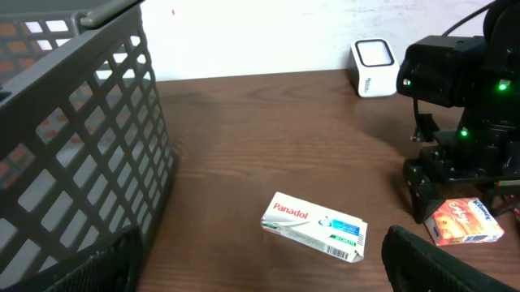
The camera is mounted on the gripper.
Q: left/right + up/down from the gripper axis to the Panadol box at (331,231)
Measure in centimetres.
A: It's 8.6 cm right and 16.7 cm down in the gripper's frame.
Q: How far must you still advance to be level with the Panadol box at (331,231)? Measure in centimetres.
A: Still 17.7 cm.
